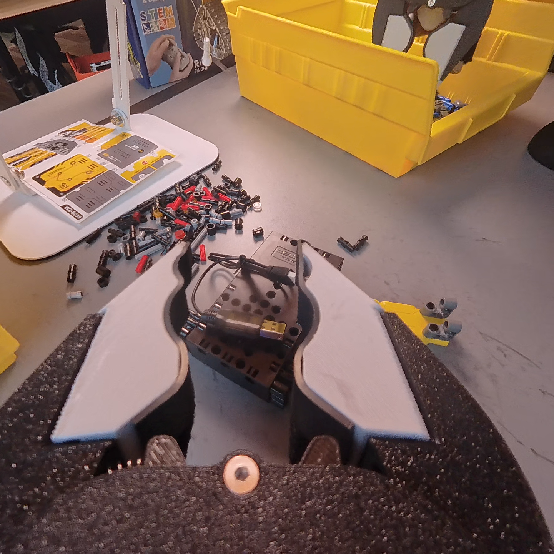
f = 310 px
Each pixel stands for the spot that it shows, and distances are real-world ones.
est. distance the spot at pixel x=428, y=193 to the spot at pixel x=51, y=436 - 33cm
nearer item, the spot at pixel x=51, y=436 vs the spot at pixel x=198, y=400 - the spot at pixel x=51, y=436
nearer of the spot at pixel x=395, y=184 and the spot at pixel x=8, y=6 - the spot at pixel x=8, y=6
the spot at pixel x=5, y=94 vs the spot at pixel x=428, y=193 closest - the spot at pixel x=428, y=193
the spot at pixel x=544, y=407 depth value - 18cm
point-to-point distance the spot at pixel x=544, y=407–the spot at pixel x=5, y=94 - 289cm
